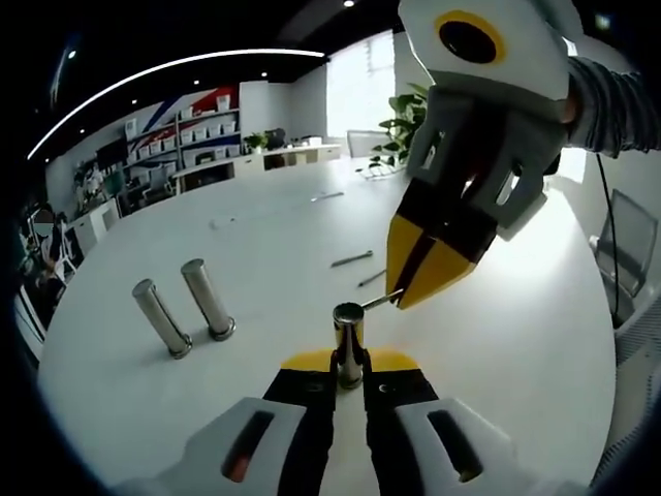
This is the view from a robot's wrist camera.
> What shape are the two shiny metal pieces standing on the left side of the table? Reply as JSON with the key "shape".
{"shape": "cylinder"}
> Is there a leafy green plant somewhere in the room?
Yes, there is leafy greenery visible beyond the table.
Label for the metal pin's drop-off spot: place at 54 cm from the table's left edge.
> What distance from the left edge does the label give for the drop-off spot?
The label gives 54 cm from the table's left edge.
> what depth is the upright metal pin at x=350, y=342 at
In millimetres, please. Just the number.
97
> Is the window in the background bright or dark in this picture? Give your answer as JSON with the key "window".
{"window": "bright"}
